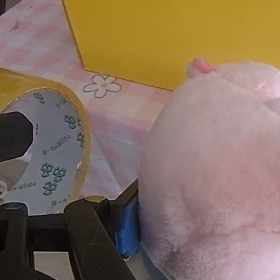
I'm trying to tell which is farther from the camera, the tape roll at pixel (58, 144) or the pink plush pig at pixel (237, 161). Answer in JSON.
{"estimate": "tape roll"}

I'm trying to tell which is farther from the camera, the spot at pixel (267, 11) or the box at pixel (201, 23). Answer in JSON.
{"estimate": "box at pixel (201, 23)"}

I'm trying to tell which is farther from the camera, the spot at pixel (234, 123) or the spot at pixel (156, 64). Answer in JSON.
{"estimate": "spot at pixel (156, 64)"}

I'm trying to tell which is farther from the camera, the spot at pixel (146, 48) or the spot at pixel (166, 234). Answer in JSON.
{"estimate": "spot at pixel (146, 48)"}

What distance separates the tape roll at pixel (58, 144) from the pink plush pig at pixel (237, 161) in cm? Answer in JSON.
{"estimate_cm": 18.4}

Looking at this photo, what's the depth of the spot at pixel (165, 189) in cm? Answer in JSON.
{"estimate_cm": 10.5}

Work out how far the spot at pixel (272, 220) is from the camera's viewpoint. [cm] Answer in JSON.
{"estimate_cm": 9.4}

